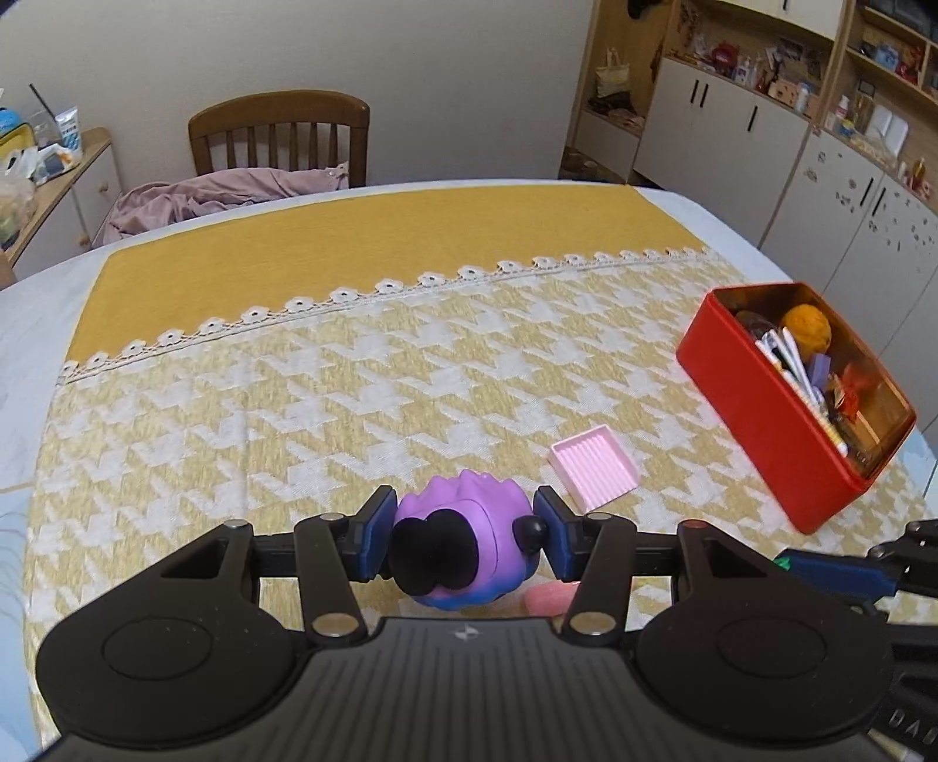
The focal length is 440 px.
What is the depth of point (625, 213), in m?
0.48
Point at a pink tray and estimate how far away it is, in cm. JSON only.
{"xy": [597, 472], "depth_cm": 24.1}
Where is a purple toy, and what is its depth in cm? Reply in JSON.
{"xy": [467, 538], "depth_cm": 12.1}
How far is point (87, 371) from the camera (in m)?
0.24
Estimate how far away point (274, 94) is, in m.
0.74
